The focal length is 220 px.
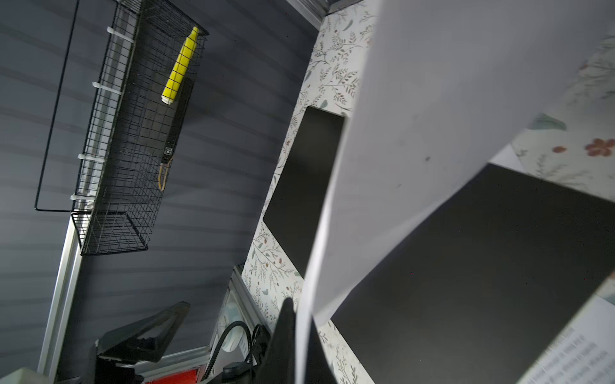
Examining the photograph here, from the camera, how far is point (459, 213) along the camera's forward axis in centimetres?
25.9

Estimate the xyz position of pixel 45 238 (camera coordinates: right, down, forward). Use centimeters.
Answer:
(-47.9, 9.2, 41.1)

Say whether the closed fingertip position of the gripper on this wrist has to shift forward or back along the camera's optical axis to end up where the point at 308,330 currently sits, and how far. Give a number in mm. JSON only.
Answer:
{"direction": "back", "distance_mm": 20}

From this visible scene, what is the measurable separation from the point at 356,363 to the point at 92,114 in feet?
1.915

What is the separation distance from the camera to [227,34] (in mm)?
490

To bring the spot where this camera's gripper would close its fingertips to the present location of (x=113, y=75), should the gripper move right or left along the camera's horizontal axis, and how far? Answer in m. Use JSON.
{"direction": "left", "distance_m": 0.323}

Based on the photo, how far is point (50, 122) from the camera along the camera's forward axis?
0.367 metres

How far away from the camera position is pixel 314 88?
0.527 m

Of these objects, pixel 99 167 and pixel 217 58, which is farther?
pixel 217 58

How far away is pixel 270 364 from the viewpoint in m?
0.060

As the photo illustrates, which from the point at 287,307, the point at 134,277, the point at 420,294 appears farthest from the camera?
the point at 134,277

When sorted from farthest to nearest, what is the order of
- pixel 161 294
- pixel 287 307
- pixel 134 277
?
pixel 161 294, pixel 134 277, pixel 287 307

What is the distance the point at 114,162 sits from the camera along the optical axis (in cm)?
42.2

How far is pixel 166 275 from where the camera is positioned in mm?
571

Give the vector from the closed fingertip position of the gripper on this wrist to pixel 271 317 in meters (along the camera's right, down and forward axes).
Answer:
(-0.058, 0.233, 0.404)

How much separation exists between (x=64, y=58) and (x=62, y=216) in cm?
26.7

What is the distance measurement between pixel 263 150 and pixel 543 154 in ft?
1.760

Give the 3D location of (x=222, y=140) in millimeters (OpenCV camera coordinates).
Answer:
(-189, -110, 551)

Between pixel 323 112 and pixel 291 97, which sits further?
pixel 291 97

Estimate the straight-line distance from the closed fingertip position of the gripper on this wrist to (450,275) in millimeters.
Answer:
250

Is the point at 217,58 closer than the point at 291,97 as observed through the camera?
Yes

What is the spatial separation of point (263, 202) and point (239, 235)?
117mm

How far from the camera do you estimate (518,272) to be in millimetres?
215

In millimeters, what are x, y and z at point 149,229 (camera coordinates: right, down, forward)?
(-352, 95, 516)

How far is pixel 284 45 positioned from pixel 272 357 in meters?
0.644

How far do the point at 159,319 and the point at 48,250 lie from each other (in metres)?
0.392

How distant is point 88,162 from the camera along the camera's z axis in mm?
398
